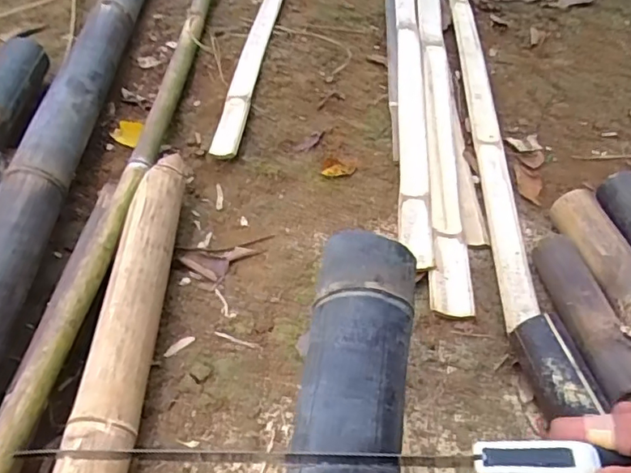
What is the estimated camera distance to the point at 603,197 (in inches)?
29.47

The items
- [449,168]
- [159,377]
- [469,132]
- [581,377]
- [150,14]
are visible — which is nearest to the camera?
[581,377]

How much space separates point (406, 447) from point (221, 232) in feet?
1.341

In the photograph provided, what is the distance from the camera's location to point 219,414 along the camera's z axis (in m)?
0.614

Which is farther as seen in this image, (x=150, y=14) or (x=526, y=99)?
(x=150, y=14)

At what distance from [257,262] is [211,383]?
0.634ft

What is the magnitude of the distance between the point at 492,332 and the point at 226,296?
345 mm

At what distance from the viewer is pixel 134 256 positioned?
2.230 ft

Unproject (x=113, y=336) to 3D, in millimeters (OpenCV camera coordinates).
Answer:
(-217, 108, 611)

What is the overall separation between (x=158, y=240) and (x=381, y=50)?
0.723 meters

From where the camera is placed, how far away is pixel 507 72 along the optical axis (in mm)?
1101

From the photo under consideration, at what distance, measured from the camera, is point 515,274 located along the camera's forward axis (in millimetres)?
718

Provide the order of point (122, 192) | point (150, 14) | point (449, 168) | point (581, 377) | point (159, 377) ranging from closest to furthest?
point (581, 377) < point (159, 377) < point (122, 192) < point (449, 168) < point (150, 14)

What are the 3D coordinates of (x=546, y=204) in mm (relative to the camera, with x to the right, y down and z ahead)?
(358, -49, 815)

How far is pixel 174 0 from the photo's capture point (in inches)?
54.08

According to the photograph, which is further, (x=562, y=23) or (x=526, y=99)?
(x=562, y=23)

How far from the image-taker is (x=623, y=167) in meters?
0.871

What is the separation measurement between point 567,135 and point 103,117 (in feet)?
2.709

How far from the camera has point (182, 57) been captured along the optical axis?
1057 mm

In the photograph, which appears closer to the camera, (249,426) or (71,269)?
(249,426)

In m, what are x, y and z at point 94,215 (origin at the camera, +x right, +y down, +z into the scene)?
(-0.303, -0.028, 0.783)

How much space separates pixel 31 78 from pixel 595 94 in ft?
3.402

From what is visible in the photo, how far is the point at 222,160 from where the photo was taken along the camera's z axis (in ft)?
2.945
